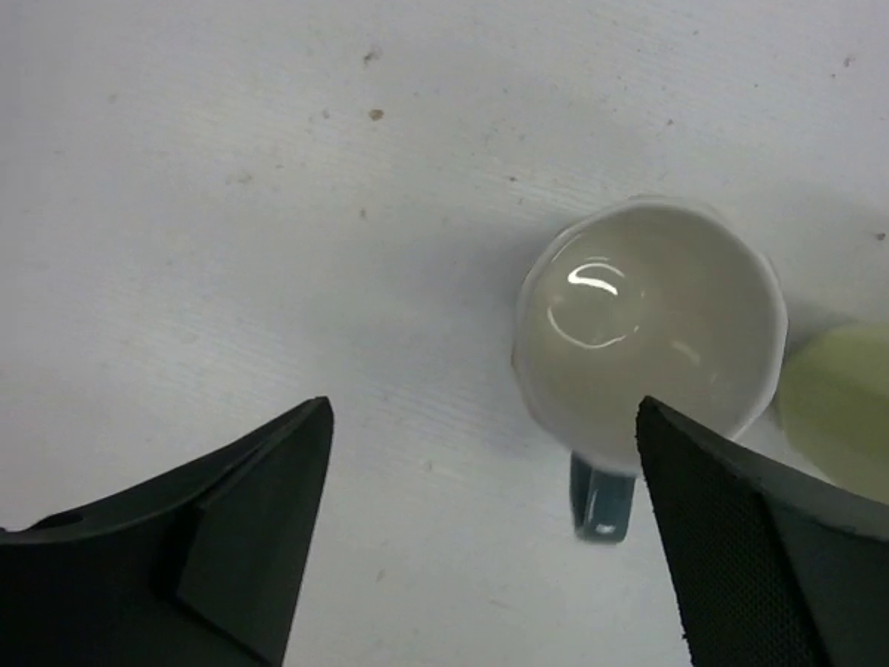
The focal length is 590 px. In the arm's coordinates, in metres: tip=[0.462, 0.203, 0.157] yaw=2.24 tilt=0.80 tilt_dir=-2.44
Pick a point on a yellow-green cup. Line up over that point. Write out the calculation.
Yellow-green cup: pixel (852, 400)
Going straight down, the gripper lands at: (494, 332)
Offset right in the picture ≈ 0.133 m
Offset up in the picture ≈ -0.017 m
Picture right, in the arm's axes = (cos(yaw), sin(yaw)) = (cos(2.24), sin(2.24)) = (-0.620, 0.784)
Picture up, in the arm's axes = (-sin(yaw), cos(yaw)) = (-0.784, -0.620)
Move = offset right × picture right + offset up × picture up = 0.133 × (-0.620, 0.784) + (-0.017) × (-0.784, -0.620) = (-0.069, 0.115) m
Target = tip + move = (0.462, 0.203) + (-0.069, 0.115) = (0.393, 0.318) m
Distance to move = √((-0.069)² + 0.115²) = 0.134 m
Lined up before moving (within 0.02 m)? 0.134 ≥ 0.02, so no
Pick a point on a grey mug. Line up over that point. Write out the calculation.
Grey mug: pixel (649, 326)
Going straight down, the gripper lands at: (494, 332)
Offset right in the picture ≈ 0.074 m
Offset up in the picture ≈ 0.004 m
Picture right, in the arm's axes = (cos(yaw), sin(yaw)) = (cos(2.24), sin(2.24)) = (-0.620, 0.784)
Picture up, in the arm's axes = (-sin(yaw), cos(yaw)) = (-0.784, -0.620)
Move = offset right × picture right + offset up × picture up = 0.074 × (-0.620, 0.784) + 0.004 × (-0.784, -0.620) = (-0.049, 0.056) m
Target = tip + move = (0.462, 0.203) + (-0.049, 0.056) = (0.413, 0.259) m
Distance to move = √((-0.049)² + 0.056²) = 0.074 m
Lined up before moving (within 0.02 m)? 0.074 ≥ 0.02, so no
